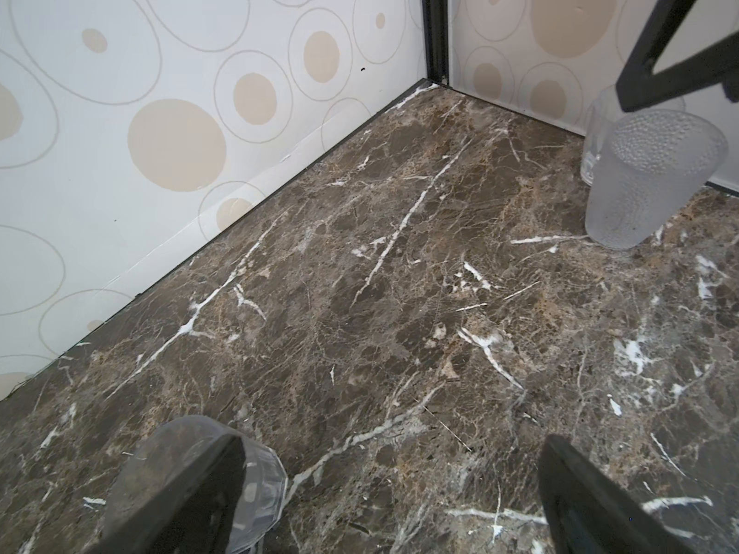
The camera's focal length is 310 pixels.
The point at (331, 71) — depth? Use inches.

18.4 in.

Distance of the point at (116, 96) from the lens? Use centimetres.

34.5 cm.

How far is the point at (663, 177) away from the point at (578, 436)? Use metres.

0.189 m.

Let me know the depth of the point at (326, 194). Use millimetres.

440 mm.

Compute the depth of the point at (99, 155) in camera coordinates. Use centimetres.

36.2 cm.

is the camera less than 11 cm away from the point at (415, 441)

No.

